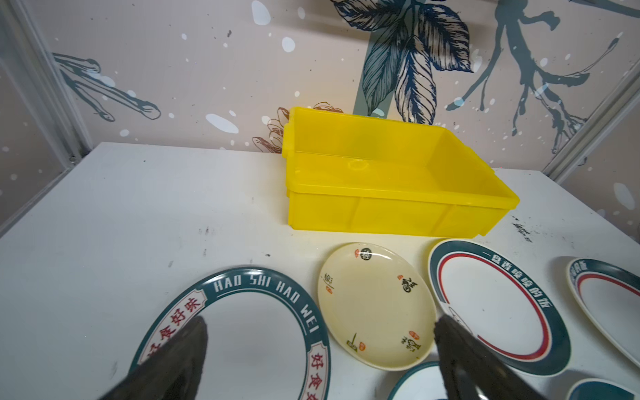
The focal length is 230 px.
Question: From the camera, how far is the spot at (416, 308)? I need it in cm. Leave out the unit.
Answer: 30.5

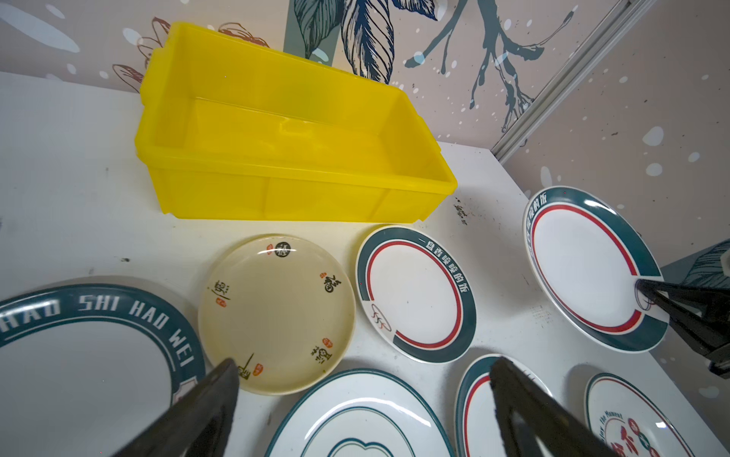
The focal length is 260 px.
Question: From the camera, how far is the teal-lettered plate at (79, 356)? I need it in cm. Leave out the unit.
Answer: 19.1

